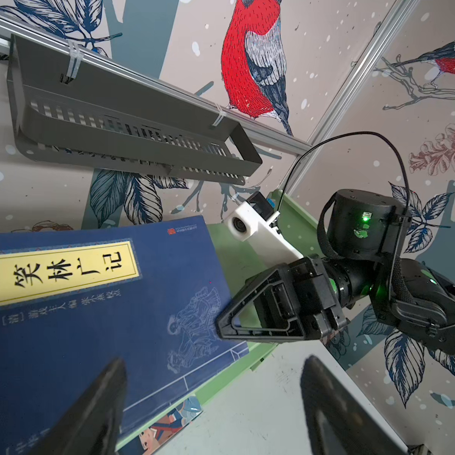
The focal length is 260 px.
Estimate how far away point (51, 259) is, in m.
0.184
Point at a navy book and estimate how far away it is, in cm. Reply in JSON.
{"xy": [66, 300], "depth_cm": 17.5}
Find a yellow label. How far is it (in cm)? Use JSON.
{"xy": [30, 275], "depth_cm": 17.1}
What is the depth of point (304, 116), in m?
0.770
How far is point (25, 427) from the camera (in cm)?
13.1
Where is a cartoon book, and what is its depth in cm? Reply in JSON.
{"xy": [152, 438], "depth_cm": 29.3}
